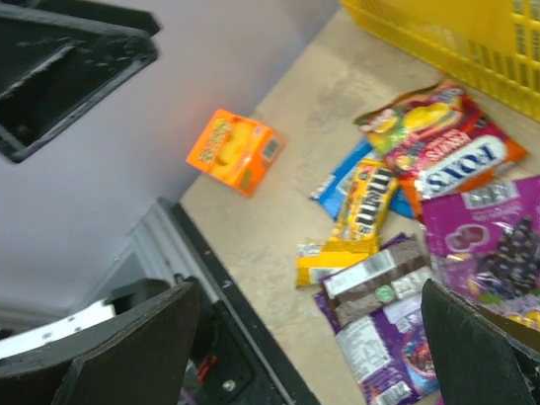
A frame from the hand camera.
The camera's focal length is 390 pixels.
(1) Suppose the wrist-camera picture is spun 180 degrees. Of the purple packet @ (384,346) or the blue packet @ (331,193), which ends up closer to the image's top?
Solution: the purple packet
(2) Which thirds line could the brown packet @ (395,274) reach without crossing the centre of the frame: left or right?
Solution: right
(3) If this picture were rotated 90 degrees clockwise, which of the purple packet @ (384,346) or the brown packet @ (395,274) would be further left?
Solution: the purple packet
